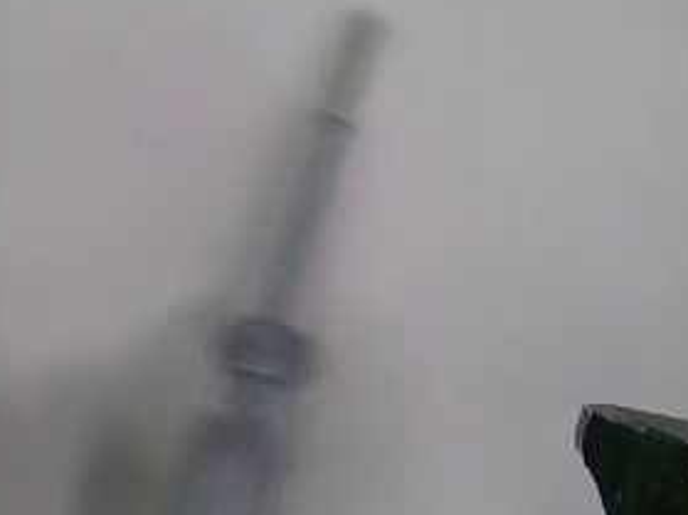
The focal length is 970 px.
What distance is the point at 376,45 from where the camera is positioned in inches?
5.91

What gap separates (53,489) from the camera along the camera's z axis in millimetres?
115

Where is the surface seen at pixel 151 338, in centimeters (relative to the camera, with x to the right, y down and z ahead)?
(-2.5, 1.1, 12.6)

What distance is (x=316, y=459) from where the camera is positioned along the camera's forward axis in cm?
12.3

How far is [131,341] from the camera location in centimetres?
12.5

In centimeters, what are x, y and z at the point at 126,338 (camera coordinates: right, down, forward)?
(-2.9, 1.1, 12.5)

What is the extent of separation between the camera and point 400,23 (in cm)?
15.3

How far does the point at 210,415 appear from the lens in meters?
0.123

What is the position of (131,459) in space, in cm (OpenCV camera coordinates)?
(-2.7, 2.5, 11.8)

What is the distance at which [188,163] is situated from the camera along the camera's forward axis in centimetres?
13.7

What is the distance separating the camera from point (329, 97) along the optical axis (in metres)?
0.145

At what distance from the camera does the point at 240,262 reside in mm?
132
